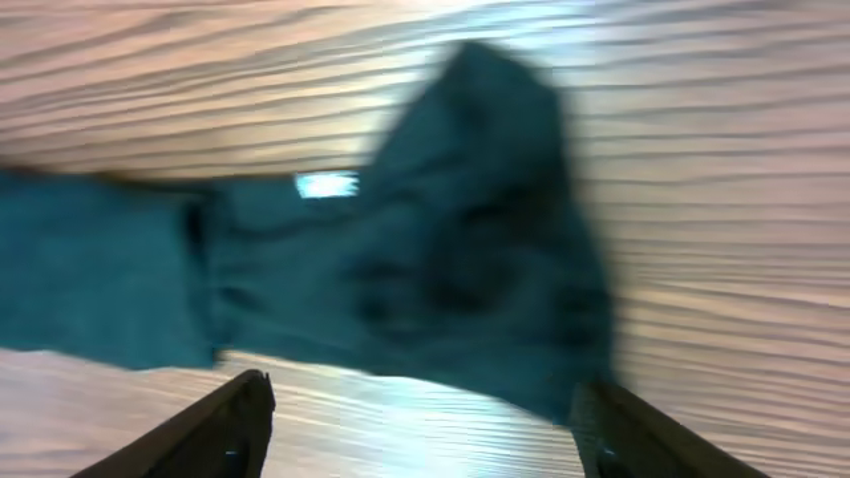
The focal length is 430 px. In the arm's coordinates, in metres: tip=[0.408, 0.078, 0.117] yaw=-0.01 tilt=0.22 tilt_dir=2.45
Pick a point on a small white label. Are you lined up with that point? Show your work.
Small white label: at (326, 183)
Going straight down, the gripper lands at: (464, 238)
Offset right in the picture: about -0.071 m
Offset up in the picture: about 0.023 m
Picture right, in the arm's axes = (cos(yaw), sin(yaw)) = (cos(-0.01), sin(-0.01)) = (1.000, -0.010)
Picture up, in the arm's axes = (-sin(yaw), cos(yaw)) = (0.010, 1.000)
Move = offset right * picture right + offset up * picture up = -0.071 * (1.000, -0.010) + 0.023 * (0.010, 1.000) = (-0.071, 0.024) m
Target = tip + move = (0.408, 0.078) + (-0.071, 0.024) = (0.337, 0.102) m
Length of the move = sqrt((-0.071)^2 + 0.024^2) = 0.075 m
Lined up (within 0.02 m)? 0.075 >= 0.02, so no
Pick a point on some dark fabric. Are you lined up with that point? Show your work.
Dark fabric: at (426, 279)
Going straight down, the gripper lands at: (464, 238)
Offset right in the picture: about -0.019 m
Offset up in the picture: about -0.022 m
Picture right, in the arm's axes = (cos(yaw), sin(yaw)) = (cos(-0.01), sin(-0.01)) = (1.000, -0.010)
Picture up, in the arm's axes = (-sin(yaw), cos(yaw)) = (0.010, 1.000)
Move = offset right * picture right + offset up * picture up = -0.019 * (1.000, -0.010) + (-0.022) * (0.010, 1.000) = (-0.019, -0.022) m
Target = tip + move = (0.408, 0.078) + (-0.019, -0.022) = (0.389, 0.056) m
Length of the move = sqrt((-0.019)^2 + (-0.022)^2) = 0.029 m
Lined up (within 0.02 m)? 0.029 >= 0.02, so no
